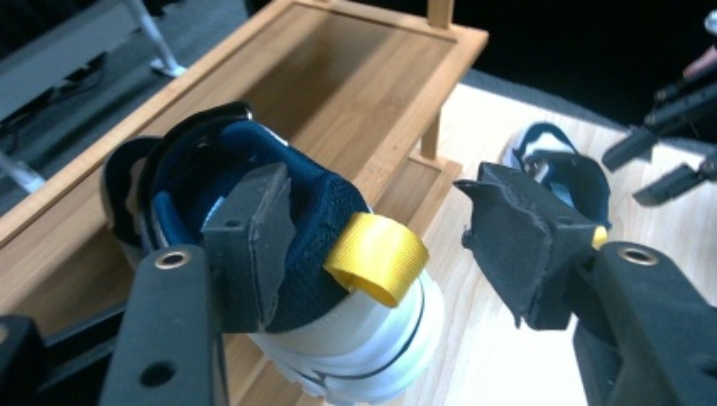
Question: Camera-to-surface at column 597, row 318 range? Round it. Use a full sentence.
Answer: The surface at column 597, row 318 appears at a camera distance of 7 centimetres.

Question: Camera-to-surface at column 340, row 151 range? Round it. Use a full sentence.
Answer: The surface at column 340, row 151 appears at a camera distance of 27 centimetres.

Question: Camera-to-surface at column 428, row 88 range? Round it. Use a full sentence.
Answer: The surface at column 428, row 88 appears at a camera distance of 29 centimetres.

Question: Camera-to-surface at column 443, row 327 range? Round it. Use a full sentence.
Answer: The surface at column 443, row 327 appears at a camera distance of 38 centimetres.

Question: Camera-to-surface at column 457, row 195 range? Round it. Use a full sentence.
Answer: The surface at column 457, row 195 appears at a camera distance of 46 centimetres.

Question: Camera-to-surface at column 98, row 126 range? Round it. Use a full sentence.
Answer: The surface at column 98, row 126 appears at a camera distance of 164 centimetres.

